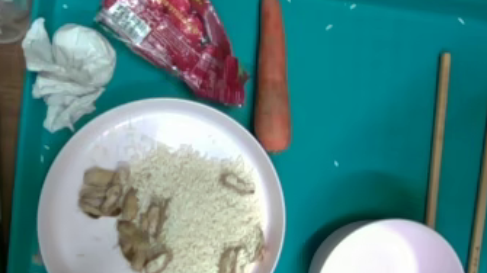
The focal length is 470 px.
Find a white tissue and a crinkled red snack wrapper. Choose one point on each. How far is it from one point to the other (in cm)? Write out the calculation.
White tissue: pixel (70, 64), depth ≈ 33.1 cm
Crinkled red snack wrapper: pixel (157, 15), depth ≈ 35.2 cm
Gap in the image plane ≈ 7.2 cm
Depth gap = 35.2 − 33.1 = 2.1 cm
Total distance = √(gap in the image plane² + depth gap²) = √(7.2² + 2.1²) = 7.5 cm
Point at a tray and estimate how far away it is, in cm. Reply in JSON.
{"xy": [371, 29], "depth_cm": 39.0}
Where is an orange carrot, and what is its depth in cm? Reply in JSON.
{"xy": [271, 108], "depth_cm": 35.7}
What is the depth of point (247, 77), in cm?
36.6
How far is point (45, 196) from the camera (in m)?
0.349
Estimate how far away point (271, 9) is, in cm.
36.9
